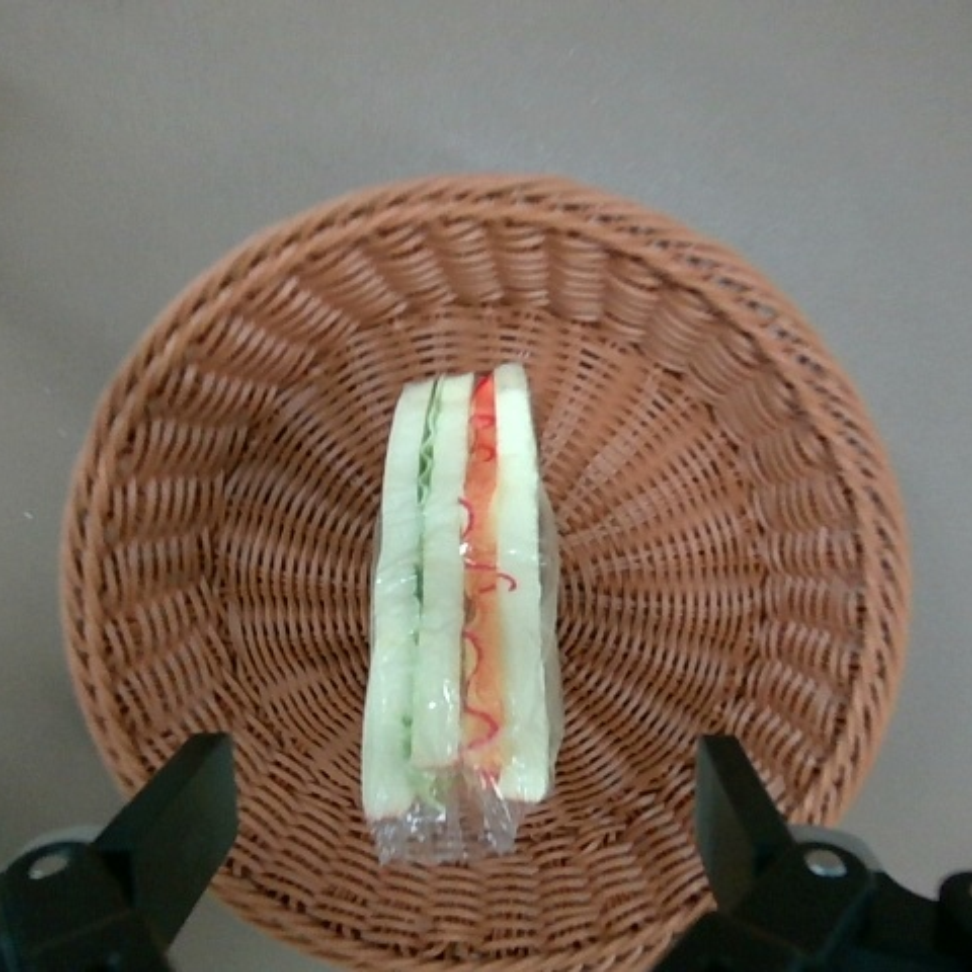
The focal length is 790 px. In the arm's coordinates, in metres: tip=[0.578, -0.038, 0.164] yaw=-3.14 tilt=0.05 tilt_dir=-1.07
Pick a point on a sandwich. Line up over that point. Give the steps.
Sandwich: at (460, 610)
Where the gripper would land: (488, 668)
Offset right in the image ≈ -0.008 m
Offset up in the image ≈ 0.013 m
Image right, in the arm's axes = (cos(yaw), sin(yaw)) = (cos(-3.14), sin(-3.14)) = (-1.000, -0.002)
Image up, in the arm's axes = (-sin(yaw), cos(yaw)) = (0.002, -1.000)
Move = offset right × image right + offset up × image up = -0.008 × (-1.000, -0.002) + 0.013 × (0.002, -1.000) = (0.008, -0.013) m
Goal = tip + move = (0.578, -0.038) + (0.008, -0.013) = (0.586, -0.051) m
Length of the move = √(0.008² + (-0.013)²) = 0.015 m
Already lined up (within 0.02 m)? 0.015 < 0.02, so yes
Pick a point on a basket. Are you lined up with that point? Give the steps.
Basket: at (746, 403)
Where the gripper would land: (488, 668)
Offset right in the image ≈ 0.088 m
Offset up in the image ≈ 0.070 m
Image right, in the arm's axes = (cos(yaw), sin(yaw)) = (cos(-3.14), sin(-3.14)) = (-1.000, -0.002)
Image up, in the arm's axes = (-sin(yaw), cos(yaw)) = (0.002, -1.000)
Move = offset right × image right + offset up × image up = 0.088 × (-1.000, -0.002) + 0.070 × (0.002, -1.000) = (-0.088, -0.070) m
Goal = tip + move = (0.578, -0.038) + (-0.088, -0.070) = (0.490, -0.108) m
Length of the move = √((-0.088)² + (-0.070)²) = 0.112 m
Lined up (within 0.02 m)? 0.112 ≥ 0.02, so no
